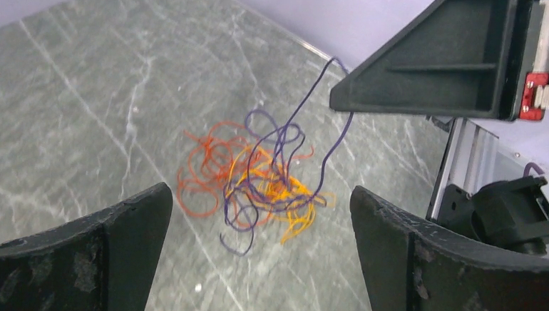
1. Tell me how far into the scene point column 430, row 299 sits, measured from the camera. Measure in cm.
7.6 centimetres
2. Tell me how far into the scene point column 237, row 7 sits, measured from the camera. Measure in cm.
64.4 centimetres
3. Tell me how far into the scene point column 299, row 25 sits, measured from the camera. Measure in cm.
67.3 centimetres
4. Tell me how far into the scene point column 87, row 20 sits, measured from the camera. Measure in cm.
51.8 centimetres
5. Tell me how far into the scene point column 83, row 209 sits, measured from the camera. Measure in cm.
35.8 centimetres
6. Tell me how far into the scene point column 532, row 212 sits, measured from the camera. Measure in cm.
33.6 centimetres
